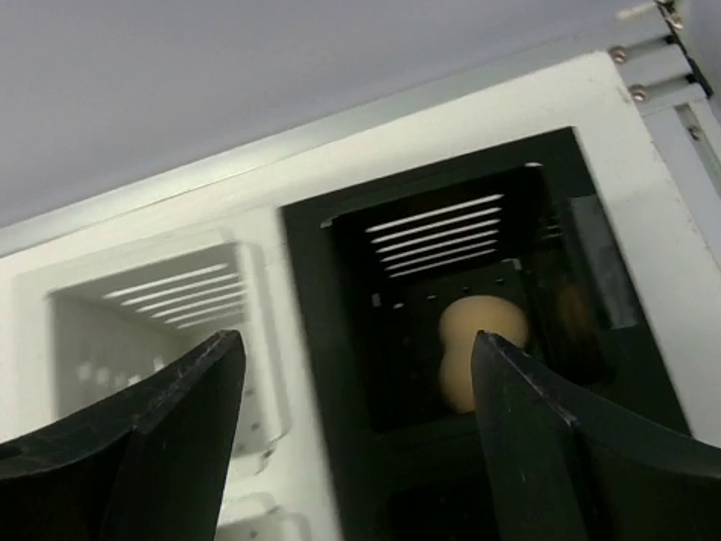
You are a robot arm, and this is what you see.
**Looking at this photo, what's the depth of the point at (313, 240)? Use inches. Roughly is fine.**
8 inches

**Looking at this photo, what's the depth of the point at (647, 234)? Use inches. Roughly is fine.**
12 inches

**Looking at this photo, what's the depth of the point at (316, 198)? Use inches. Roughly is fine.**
8 inches

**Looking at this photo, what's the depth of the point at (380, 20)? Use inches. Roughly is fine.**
13 inches

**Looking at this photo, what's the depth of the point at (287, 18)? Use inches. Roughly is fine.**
12 inches

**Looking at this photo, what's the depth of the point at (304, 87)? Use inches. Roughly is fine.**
14 inches

